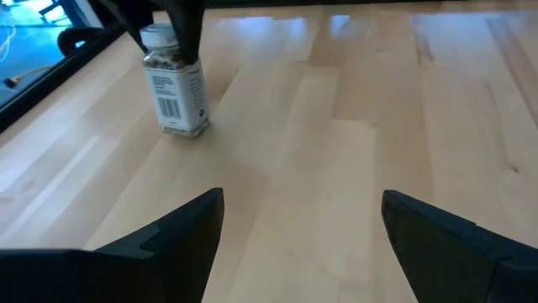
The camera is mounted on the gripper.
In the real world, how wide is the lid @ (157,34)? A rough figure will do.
0.03 m.

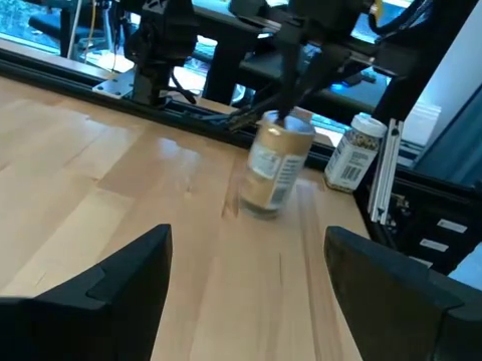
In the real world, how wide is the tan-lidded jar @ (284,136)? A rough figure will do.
0.06 m.

